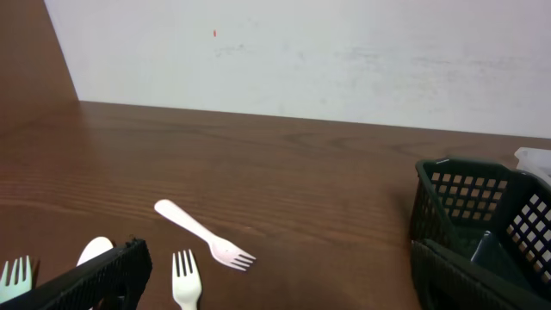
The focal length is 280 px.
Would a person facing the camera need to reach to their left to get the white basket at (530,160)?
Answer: yes
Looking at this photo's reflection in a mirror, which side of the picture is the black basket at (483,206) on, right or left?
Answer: left
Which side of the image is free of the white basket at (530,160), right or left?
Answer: left
